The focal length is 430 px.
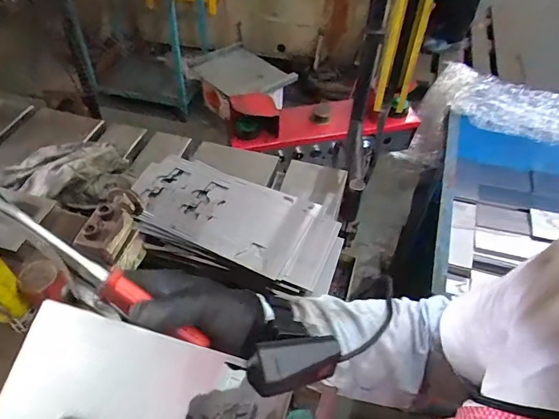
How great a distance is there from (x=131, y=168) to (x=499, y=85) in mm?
1347

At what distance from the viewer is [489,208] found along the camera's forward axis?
62.20 inches

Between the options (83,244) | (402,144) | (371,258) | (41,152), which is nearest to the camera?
(83,244)

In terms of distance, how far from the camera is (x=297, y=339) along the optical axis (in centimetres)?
32.5

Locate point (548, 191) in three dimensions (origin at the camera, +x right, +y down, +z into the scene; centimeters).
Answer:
(96.1, -6.4, 160.6)

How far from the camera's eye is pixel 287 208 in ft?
2.095

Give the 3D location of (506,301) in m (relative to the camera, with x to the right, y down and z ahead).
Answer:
(0.147, 0.060, 0.289)

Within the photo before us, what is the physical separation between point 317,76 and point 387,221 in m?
1.213

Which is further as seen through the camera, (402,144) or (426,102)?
(426,102)

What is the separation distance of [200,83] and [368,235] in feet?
4.657

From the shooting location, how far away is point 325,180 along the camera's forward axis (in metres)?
0.769

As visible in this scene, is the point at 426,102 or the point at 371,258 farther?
the point at 371,258

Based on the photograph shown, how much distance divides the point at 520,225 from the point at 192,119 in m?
1.694

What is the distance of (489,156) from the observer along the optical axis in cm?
160.3

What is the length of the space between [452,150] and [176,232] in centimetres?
125.0

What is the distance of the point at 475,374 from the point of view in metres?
0.335

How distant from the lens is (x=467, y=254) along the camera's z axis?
1443 mm

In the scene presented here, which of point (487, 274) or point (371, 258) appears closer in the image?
point (487, 274)

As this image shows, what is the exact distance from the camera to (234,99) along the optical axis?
1201mm

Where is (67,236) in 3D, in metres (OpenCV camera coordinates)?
(-0.271, 0.035, 0.523)

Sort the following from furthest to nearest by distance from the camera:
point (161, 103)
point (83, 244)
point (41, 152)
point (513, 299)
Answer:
point (161, 103)
point (41, 152)
point (83, 244)
point (513, 299)

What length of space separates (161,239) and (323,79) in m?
2.412

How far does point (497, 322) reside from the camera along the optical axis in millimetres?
295
